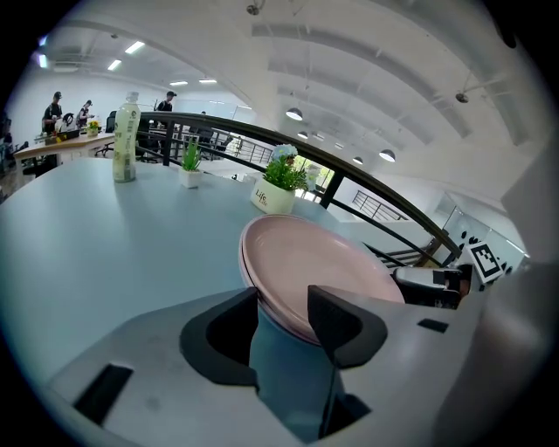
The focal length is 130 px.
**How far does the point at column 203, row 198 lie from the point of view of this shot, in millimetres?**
About 287 mm from the camera.

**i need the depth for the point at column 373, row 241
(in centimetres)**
I'd say 225.0 cm.

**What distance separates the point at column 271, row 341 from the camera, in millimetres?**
Depth: 107 mm.

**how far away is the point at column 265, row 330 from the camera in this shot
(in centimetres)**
About 11.5 cm.

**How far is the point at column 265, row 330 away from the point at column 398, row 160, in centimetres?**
622.8 cm

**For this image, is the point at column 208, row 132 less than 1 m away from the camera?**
no

